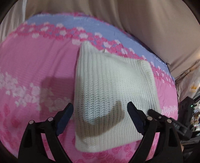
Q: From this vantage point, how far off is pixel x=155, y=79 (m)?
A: 0.370 m or so.
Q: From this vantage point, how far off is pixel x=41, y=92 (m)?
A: 0.149 m or so.
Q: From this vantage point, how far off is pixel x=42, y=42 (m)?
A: 0.196 m or so.
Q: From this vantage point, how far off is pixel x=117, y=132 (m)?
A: 0.136 m or so.
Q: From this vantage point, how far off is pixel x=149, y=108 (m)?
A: 0.173 m or so.
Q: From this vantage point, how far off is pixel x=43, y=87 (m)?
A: 0.155 m or so.
